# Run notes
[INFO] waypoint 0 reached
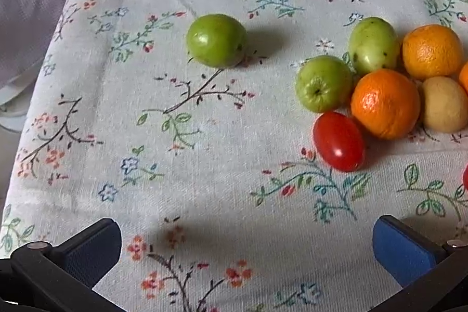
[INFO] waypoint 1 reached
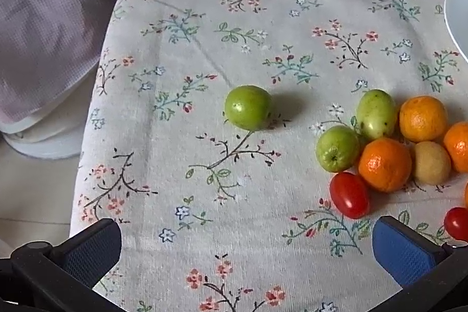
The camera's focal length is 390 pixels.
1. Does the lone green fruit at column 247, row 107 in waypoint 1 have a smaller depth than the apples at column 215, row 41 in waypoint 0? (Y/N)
N.
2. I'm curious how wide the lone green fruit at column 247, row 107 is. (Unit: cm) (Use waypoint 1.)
Around 3.1 cm.
